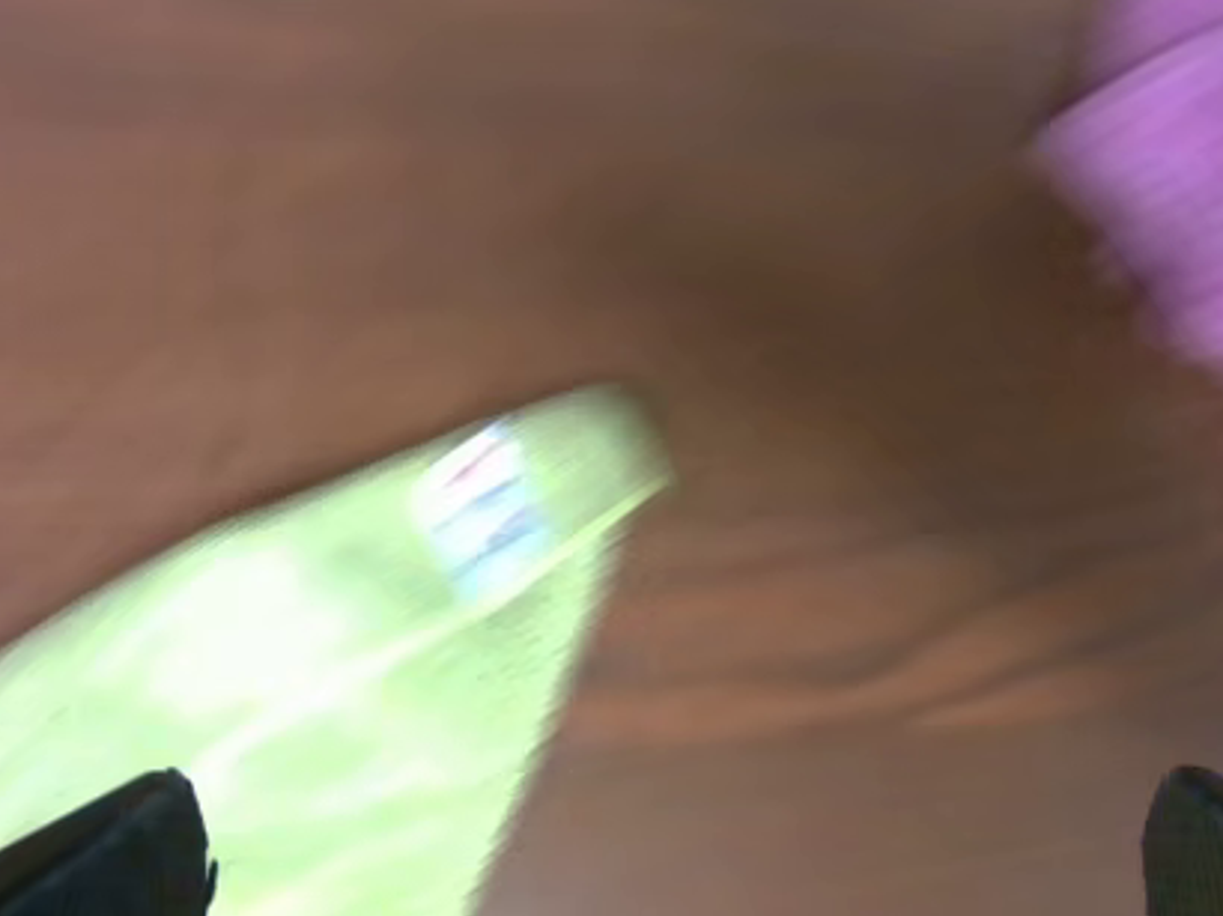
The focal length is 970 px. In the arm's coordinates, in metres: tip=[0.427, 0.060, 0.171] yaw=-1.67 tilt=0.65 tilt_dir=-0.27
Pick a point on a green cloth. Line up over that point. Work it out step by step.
Green cloth: pixel (320, 663)
Spot straight below the gripper: (579, 755)
Gap right in the image ≈ -0.072 m
Gap up in the image ≈ 0.024 m
Image right, in the arm's axes = (cos(yaw), sin(yaw)) = (cos(-1.67), sin(-1.67)) = (-0.099, -0.995)
Image up, in the arm's axes = (-sin(yaw), cos(yaw)) = (0.995, -0.099)
Move = gap right × image right + gap up × image up = -0.072 × (-0.099, -0.995) + 0.024 × (0.995, -0.099) = (0.031, 0.069) m
Target = tip + move = (0.427, 0.060) + (0.031, 0.069) = (0.458, 0.129) m
Length of the move = √(0.031² + 0.069²) = 0.076 m
Lined up before moving (within 0.02 m)? 0.076 ≥ 0.02, so no
